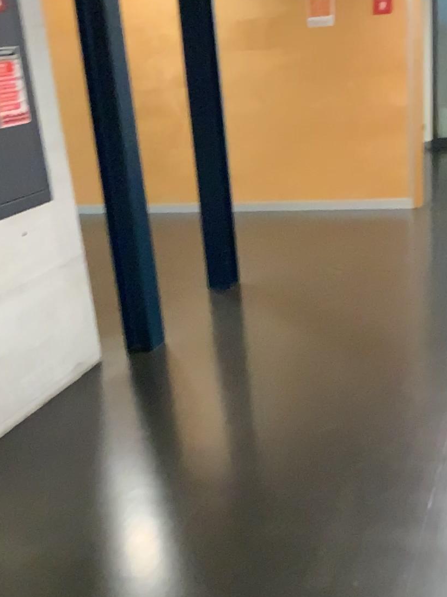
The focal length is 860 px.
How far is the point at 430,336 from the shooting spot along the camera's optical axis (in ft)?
13.7

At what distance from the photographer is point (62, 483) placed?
3.13 m

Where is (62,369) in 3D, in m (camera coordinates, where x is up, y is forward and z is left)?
(-0.33, 4.07, 0.75)

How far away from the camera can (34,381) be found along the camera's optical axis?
12.7 feet

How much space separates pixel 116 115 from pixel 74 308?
94 centimetres

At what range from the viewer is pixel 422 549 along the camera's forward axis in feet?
8.15

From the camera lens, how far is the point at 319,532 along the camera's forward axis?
262 cm

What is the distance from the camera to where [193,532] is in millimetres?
2701

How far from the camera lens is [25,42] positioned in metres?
3.80

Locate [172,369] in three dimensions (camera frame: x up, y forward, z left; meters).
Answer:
(-0.34, 4.11, 0.24)

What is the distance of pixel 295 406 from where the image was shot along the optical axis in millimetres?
3561

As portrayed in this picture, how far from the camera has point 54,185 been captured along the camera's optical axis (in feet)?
13.2

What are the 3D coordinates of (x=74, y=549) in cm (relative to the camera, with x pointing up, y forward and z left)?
(-79, 268, 47)
